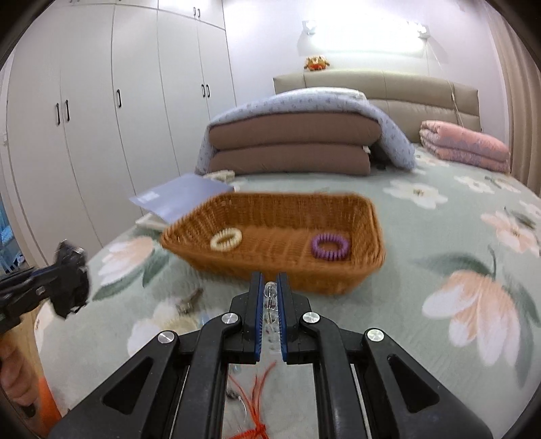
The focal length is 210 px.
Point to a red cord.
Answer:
(257,388)

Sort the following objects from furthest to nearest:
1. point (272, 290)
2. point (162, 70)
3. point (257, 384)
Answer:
point (162, 70)
point (257, 384)
point (272, 290)

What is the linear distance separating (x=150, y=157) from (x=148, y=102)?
395 mm

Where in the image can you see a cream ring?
[226, 238]

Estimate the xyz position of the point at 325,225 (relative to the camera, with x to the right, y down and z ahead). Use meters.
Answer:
(0.092, 0.001, 0.340)

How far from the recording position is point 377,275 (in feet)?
0.792

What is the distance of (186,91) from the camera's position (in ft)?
4.288

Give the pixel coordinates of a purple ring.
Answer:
(330,247)

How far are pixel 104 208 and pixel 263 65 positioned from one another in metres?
1.866

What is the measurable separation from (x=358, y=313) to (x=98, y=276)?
0.453m

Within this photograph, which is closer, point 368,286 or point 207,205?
point 368,286

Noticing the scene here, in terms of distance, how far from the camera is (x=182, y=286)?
27.2 centimetres

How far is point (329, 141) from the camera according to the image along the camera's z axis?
636mm

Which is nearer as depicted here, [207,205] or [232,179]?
[207,205]

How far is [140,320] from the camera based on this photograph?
21.4cm

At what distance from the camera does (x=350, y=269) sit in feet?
0.577

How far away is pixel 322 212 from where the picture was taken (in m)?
0.339

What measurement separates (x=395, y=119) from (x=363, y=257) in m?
1.601

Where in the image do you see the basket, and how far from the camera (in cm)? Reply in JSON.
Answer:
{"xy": [304, 274], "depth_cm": 18.8}

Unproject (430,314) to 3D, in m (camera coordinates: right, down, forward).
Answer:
(0.180, 0.101, 0.165)

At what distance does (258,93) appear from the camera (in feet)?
5.856

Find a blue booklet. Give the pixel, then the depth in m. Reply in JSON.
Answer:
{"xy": [179, 196], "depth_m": 0.510}

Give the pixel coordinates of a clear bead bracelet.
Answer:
(269, 297)
